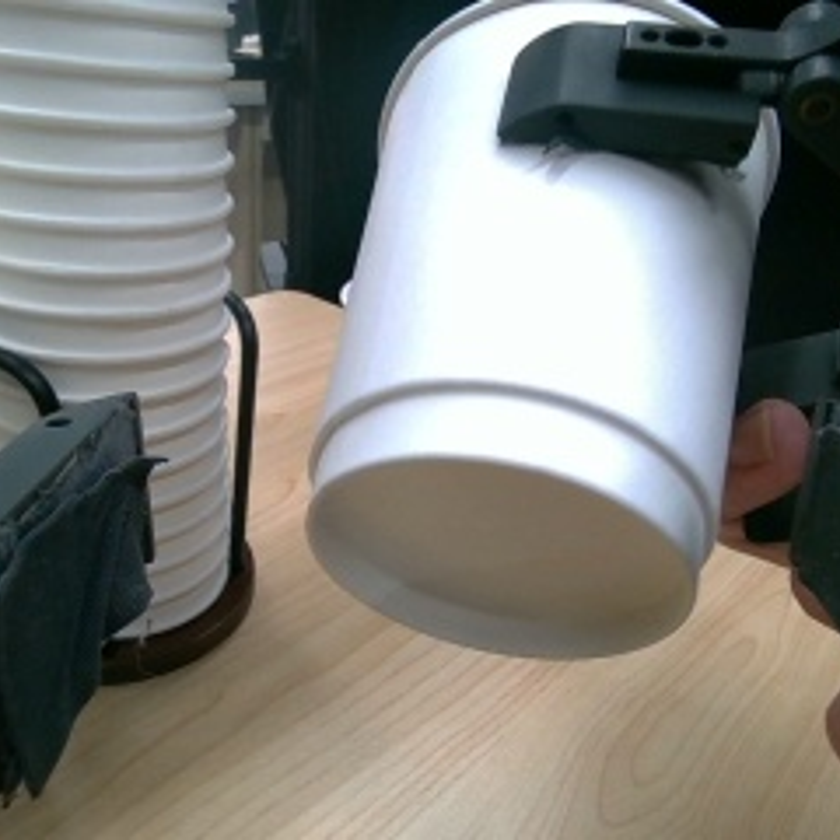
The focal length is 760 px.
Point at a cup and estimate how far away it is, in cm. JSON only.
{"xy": [516, 467], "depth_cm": 9.4}
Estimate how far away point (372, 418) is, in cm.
10.6
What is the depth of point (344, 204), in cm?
152.5
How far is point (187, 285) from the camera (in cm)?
24.2
